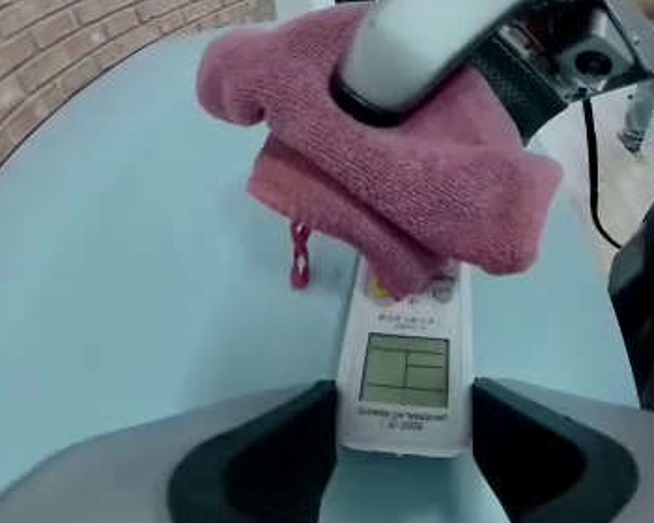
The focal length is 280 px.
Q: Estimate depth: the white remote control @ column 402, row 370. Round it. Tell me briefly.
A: Approximately 7 cm.
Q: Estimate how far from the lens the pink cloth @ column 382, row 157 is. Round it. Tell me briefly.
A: Around 8 cm.
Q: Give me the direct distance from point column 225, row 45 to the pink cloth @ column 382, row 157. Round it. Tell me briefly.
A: Around 8 cm.
